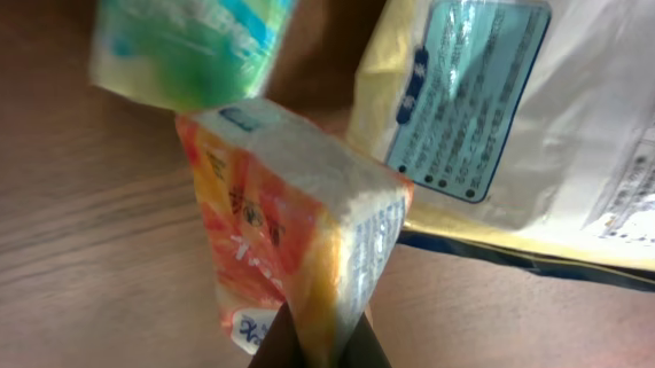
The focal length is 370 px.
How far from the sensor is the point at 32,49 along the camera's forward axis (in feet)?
0.453

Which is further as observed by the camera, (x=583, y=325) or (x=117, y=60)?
(x=583, y=325)

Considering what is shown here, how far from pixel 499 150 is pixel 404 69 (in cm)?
4.0

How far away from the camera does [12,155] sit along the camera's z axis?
160 mm

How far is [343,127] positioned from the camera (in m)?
0.164

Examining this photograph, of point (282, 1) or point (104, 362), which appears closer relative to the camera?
point (282, 1)

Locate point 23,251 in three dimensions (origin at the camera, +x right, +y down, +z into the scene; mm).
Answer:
(-158, 35, 188)

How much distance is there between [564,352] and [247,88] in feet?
0.945

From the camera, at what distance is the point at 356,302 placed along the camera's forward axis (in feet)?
0.245

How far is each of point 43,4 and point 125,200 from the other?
8.6 centimetres

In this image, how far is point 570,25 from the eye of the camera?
104mm

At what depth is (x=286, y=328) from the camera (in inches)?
3.05

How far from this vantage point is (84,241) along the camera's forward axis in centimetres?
18.7

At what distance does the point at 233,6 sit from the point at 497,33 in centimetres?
7.9

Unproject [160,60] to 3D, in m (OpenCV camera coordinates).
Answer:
(-0.054, -0.040, 0.117)

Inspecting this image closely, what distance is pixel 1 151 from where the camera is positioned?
0.158 metres

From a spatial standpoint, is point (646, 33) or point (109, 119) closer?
point (646, 33)

